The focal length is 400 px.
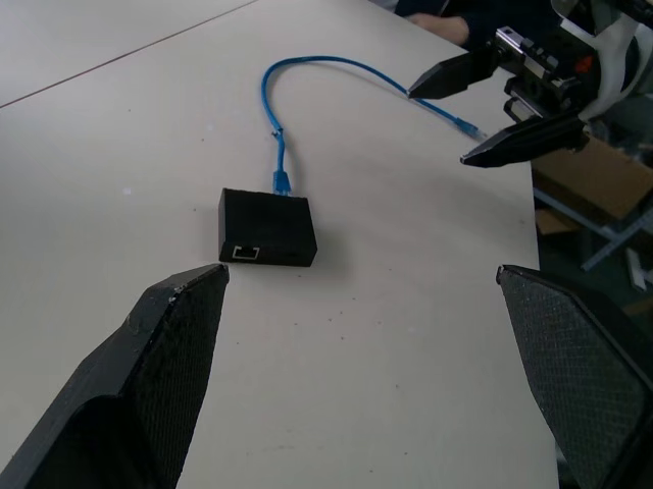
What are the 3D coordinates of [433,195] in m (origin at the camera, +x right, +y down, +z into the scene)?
(0.091, -0.044, 0.346)

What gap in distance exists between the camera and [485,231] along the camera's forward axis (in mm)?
339

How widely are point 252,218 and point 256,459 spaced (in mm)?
128

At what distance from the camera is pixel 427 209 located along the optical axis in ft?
1.081

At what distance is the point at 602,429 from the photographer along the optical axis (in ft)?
0.211

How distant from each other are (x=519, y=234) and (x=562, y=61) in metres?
0.151

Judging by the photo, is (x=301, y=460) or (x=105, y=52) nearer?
(x=301, y=460)

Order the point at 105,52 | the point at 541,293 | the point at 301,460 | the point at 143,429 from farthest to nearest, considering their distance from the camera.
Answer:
the point at 105,52 > the point at 301,460 > the point at 541,293 > the point at 143,429

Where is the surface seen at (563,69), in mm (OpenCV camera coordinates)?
(149, -112, 251)

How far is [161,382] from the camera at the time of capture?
0.066m

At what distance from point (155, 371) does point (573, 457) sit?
0.074 meters

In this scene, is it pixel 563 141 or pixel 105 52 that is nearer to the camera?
pixel 563 141

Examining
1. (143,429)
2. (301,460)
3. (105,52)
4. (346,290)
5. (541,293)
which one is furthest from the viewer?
(105,52)

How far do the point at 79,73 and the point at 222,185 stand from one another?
15.7cm

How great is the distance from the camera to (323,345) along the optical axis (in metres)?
0.214

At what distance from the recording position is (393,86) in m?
0.469

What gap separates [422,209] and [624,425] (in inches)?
10.84

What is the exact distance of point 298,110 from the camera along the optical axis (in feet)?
1.209

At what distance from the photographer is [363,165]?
1.122ft

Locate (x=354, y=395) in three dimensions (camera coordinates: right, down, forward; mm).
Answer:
(14, 75, 202)

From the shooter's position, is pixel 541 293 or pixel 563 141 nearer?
pixel 541 293

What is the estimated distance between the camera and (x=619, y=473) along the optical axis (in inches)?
2.43

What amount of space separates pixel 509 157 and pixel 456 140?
0.184 metres
